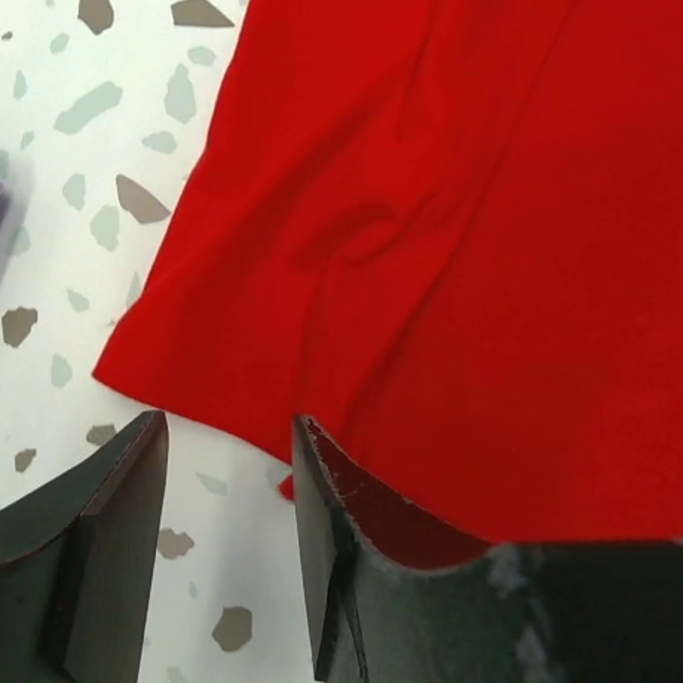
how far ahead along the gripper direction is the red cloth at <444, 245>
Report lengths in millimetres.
67 millimetres.
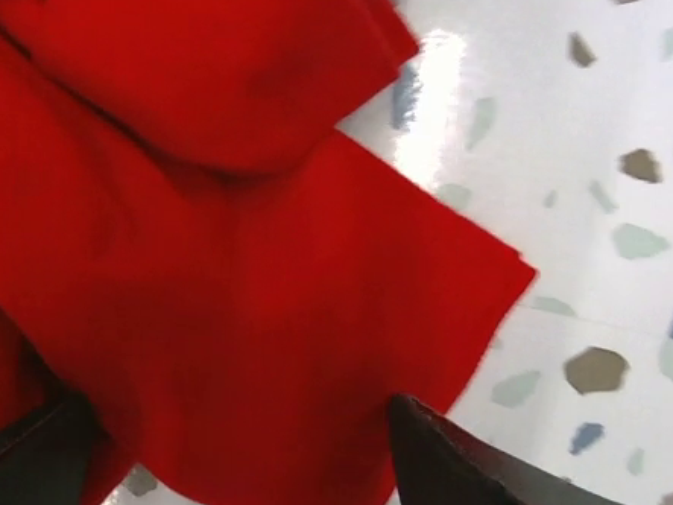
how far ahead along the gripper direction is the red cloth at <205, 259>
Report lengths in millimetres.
16 millimetres.
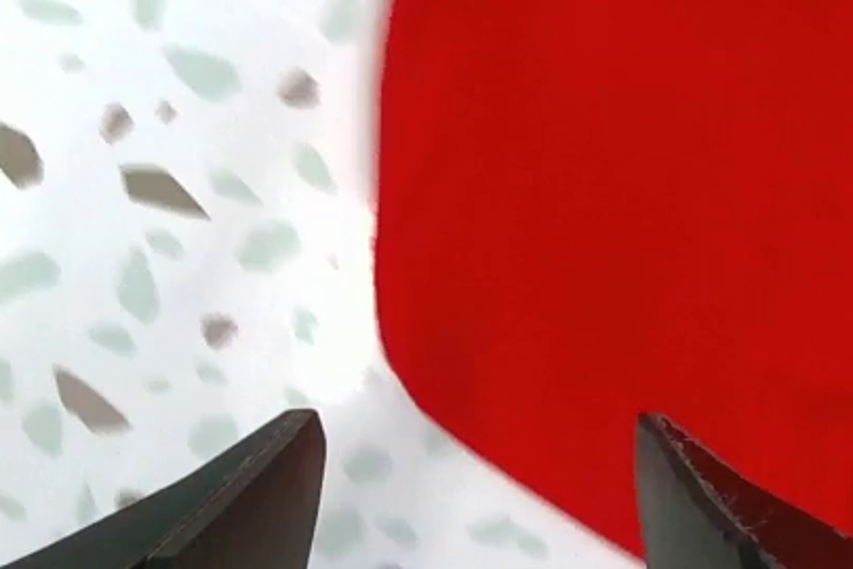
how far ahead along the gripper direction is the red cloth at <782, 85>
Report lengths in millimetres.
120 millimetres.
